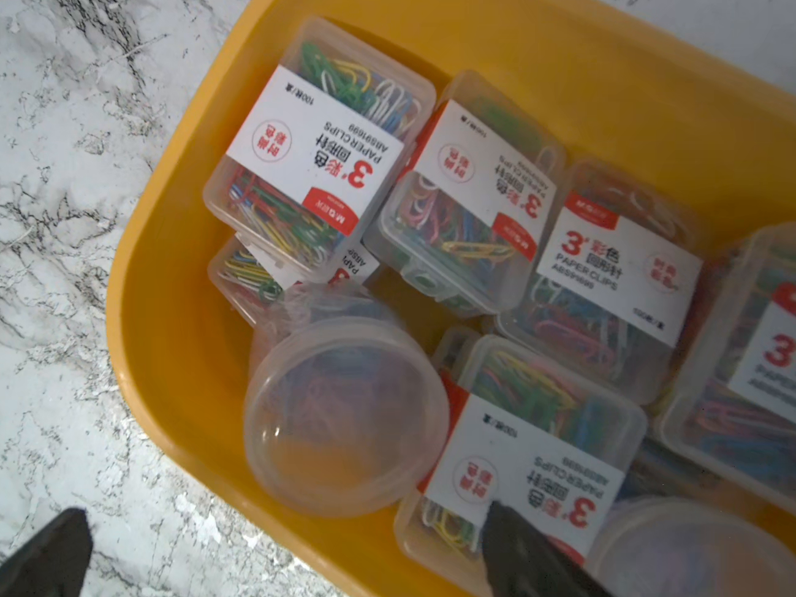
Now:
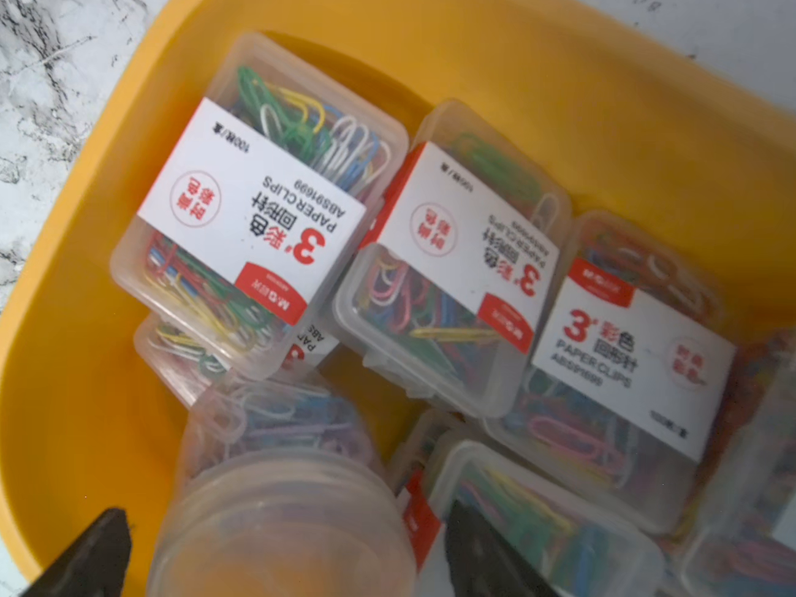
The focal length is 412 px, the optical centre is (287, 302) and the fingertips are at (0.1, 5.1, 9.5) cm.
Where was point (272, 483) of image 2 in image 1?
[338, 339]
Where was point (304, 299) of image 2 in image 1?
[356, 215]
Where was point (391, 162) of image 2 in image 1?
[421, 115]
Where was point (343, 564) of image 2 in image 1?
[393, 402]
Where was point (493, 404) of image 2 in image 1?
[506, 299]
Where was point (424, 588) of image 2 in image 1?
[456, 444]
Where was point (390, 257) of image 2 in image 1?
[422, 187]
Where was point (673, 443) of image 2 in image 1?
[652, 333]
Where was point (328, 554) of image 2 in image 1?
[382, 394]
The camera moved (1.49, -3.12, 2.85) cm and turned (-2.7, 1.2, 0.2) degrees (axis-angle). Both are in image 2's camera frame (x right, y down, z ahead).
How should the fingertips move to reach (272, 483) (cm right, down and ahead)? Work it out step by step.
Match in image 1: (338, 339)
Lens distortion: small
Corrected for the turn = (338, 339) rotated by (2.7, -1.2, -0.2) degrees = (329, 319)
Shift in y = 319 - 483 = -164 px
Pixels from centre = 319 - 302 = 17 px
Depth = (focal length * move down - pixels from centre * move ahead) / shift = (412 * (-3.12) - 17 * 2.85) / (-164) = (-1285.44 - 48.45) / (-164) = -1333.89 / (-164) = 8.1 cm
Right of the camera ≈ -0.3 cm
Down from the camera ≈ 3.4 cm
From the fingertips = (right, down, depth) - fingertips = (-0.3, 3.4, 8.1) - (0.1, 5.1, 9.5) = (-0.4, -1.7, -1.4) cm
Between the fingers? no
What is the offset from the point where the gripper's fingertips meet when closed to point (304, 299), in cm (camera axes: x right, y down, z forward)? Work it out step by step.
Match in image 1: (356, 215)
Lens distortion: small
Corrected for the turn = (356, 215) rotated by (2.7, -1.2, -0.2) degrees = (348, 195)
Shift in y = 195 - 299 = -104 px
Pixels from centre = 195 - 302 = -107 px
Depth = (focal length * move down - pixels from centre * move ahead) / shift = (412 * (-3.12) - (-107) * 2.85) / (-104) = (-1285.44 - (-304.95)) / (-104) = -980.49 / (-104) = 9.4 cm
Right of the camera = (x - centre x) * depth / focal length = (304 - 287) * 9.4 / 412 = 0.4 cm
Down from the camera = (y - centre y) * depth / focal length = (299 - 302) * 9.4 / 412 = -0.1 cm
From the fingertips = (right, down, depth) - fingertips = (0.4, -0.1, 9.4) - (0.1, 5.1, 9.5) = (0.3, -5.2, -0.1) cm
Between the fingers? no
